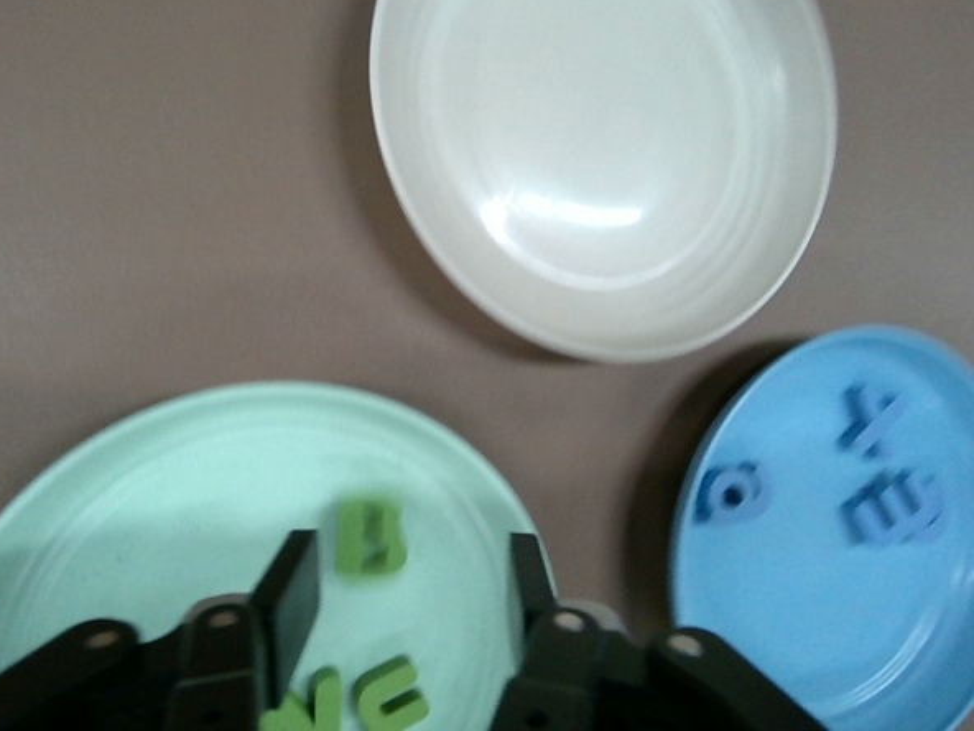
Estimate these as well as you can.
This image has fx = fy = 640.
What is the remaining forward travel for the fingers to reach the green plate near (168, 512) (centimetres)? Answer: 4.4 centimetres
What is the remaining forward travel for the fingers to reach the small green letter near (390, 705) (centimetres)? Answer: 5.6 centimetres
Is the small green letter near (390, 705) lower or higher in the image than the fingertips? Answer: Lower
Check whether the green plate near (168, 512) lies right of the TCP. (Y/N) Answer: N
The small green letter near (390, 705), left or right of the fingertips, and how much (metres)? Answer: Left by 0.012 metres
